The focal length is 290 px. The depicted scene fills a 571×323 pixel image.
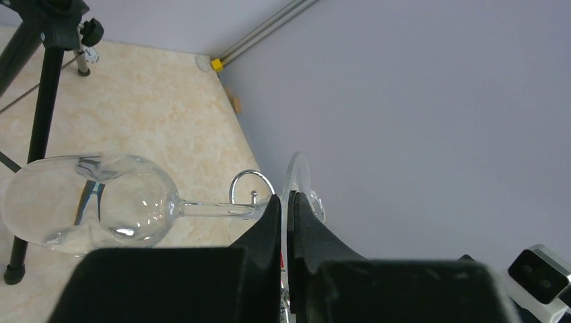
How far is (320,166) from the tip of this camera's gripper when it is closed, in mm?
732

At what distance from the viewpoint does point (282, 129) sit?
0.904 metres

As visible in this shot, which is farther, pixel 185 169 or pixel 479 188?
pixel 479 188

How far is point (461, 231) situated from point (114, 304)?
0.860 meters

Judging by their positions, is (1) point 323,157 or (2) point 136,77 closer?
(2) point 136,77

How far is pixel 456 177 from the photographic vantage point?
717mm

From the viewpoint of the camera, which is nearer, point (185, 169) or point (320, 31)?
point (185, 169)

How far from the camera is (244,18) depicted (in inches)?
29.76

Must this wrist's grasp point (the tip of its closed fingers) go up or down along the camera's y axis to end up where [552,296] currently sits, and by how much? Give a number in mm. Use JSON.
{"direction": "down", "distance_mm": 109}

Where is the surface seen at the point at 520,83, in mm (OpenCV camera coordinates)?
(493, -167, 617)

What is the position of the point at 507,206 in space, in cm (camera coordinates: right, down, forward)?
(51.4, 10.6, 68.1)

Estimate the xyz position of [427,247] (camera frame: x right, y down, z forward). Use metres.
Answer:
(0.374, 0.236, 0.790)

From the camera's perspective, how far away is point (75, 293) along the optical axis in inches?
1.23

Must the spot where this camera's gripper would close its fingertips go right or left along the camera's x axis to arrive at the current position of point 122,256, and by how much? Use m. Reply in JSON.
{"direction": "left", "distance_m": 0.020}

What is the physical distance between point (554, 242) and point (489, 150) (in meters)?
0.253

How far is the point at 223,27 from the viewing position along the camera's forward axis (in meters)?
0.758

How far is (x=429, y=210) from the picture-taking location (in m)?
0.764

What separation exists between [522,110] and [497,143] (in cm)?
8.4

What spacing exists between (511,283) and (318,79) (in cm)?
64.6

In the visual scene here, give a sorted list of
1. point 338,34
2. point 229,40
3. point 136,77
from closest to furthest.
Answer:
point 136,77 < point 338,34 < point 229,40

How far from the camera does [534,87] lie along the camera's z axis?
608mm

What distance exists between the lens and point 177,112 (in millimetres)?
686

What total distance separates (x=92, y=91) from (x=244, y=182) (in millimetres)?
406

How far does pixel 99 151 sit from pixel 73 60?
0.169 m

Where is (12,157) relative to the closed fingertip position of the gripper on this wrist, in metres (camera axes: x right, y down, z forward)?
(-0.386, -0.025, 0.251)

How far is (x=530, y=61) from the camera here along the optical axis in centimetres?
60.1

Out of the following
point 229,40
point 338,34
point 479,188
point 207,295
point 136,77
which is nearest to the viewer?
point 207,295
